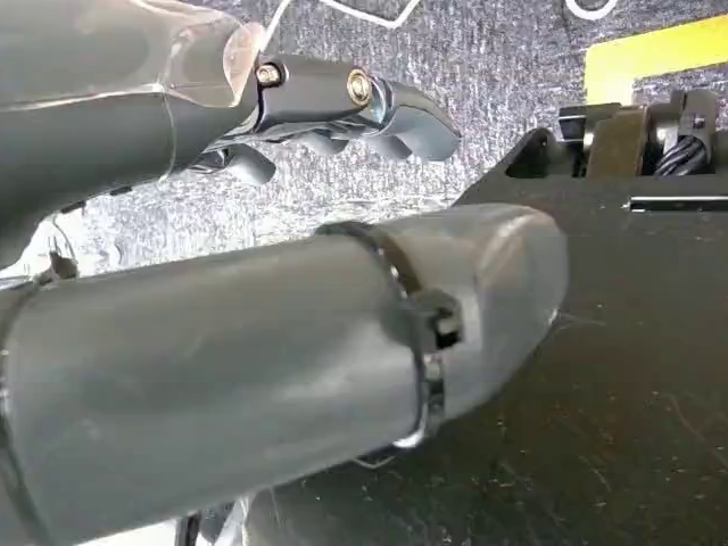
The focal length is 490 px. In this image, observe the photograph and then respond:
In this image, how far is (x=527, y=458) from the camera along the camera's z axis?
0.273 ft

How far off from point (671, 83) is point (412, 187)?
29.6 centimetres

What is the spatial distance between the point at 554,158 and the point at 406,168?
17.44 inches

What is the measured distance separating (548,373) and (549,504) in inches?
1.04

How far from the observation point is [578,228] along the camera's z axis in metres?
0.137

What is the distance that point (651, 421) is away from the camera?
0.083 metres

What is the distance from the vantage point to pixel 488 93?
0.595 meters

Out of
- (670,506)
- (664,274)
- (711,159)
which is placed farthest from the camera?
(711,159)

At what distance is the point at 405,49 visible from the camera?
635 millimetres

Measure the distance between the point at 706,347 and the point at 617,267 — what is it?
0.098 ft

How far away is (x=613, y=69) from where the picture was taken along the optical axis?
53.9 centimetres

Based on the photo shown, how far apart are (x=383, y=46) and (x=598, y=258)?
1.973 ft

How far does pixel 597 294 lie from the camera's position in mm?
112

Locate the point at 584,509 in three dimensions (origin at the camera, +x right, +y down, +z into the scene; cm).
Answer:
(3.3, 3.6, 7.5)

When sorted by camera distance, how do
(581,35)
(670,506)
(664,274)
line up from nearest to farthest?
(670,506)
(664,274)
(581,35)

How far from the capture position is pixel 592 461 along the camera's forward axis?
8.0 centimetres

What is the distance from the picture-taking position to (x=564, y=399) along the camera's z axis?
0.090 m

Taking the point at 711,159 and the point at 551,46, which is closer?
the point at 711,159

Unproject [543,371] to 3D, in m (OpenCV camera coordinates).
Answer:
(0.035, 0.019, 0.097)

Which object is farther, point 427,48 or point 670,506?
point 427,48

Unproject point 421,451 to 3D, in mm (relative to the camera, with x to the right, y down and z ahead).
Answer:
(10, 33, 90)

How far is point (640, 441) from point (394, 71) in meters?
0.637

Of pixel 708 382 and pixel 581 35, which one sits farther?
pixel 581 35
